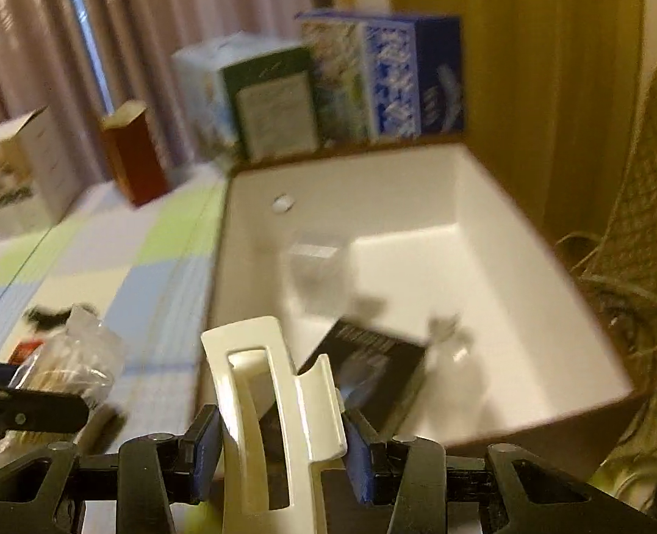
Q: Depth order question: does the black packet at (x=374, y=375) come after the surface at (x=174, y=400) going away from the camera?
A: No
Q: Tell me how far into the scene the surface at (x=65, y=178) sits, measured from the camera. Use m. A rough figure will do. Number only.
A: 0.71
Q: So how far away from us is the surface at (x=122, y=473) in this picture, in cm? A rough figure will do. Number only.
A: 7
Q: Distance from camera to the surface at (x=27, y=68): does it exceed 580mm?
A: Yes
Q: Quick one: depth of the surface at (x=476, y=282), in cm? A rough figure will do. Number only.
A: 44
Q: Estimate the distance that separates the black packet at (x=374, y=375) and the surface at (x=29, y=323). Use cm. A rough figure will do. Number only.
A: 43
